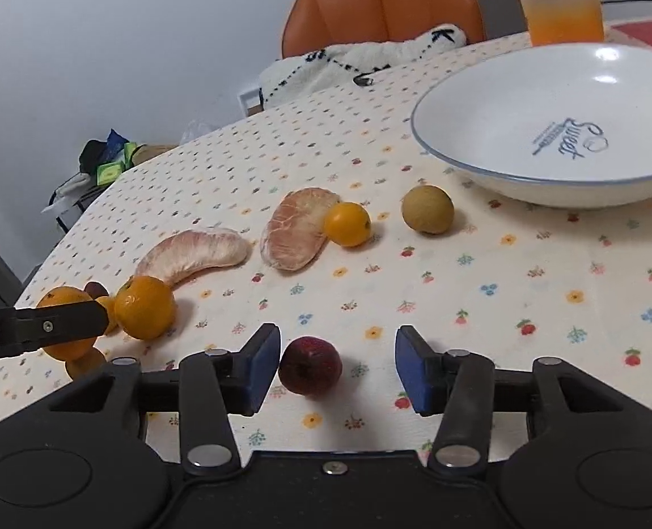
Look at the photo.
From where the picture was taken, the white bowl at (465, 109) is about 10.5 inches away.
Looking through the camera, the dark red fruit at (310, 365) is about 5.3 inches away.
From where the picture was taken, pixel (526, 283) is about 6.6 inches away.
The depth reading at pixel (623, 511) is 1.5 inches.
